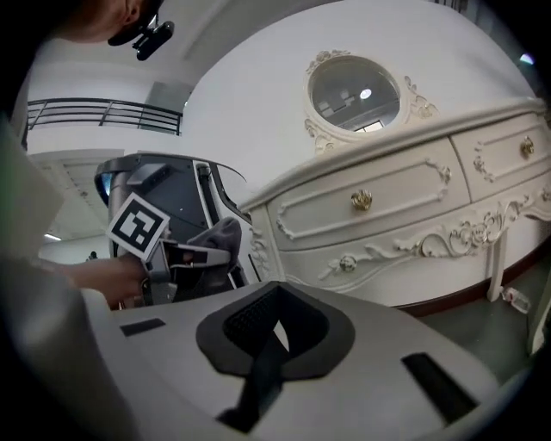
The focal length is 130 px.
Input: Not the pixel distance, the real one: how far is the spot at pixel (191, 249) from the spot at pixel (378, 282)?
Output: 30.6 cm
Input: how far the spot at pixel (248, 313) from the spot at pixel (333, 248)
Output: 18.2 cm
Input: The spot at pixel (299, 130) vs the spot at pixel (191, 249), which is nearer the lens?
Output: the spot at pixel (191, 249)
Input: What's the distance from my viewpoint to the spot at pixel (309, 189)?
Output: 22.5 cm
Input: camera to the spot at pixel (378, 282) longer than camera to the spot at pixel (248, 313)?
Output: yes
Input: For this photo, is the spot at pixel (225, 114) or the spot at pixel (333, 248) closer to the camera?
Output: the spot at pixel (333, 248)
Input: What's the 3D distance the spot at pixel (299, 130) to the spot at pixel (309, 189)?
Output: 60.6 cm
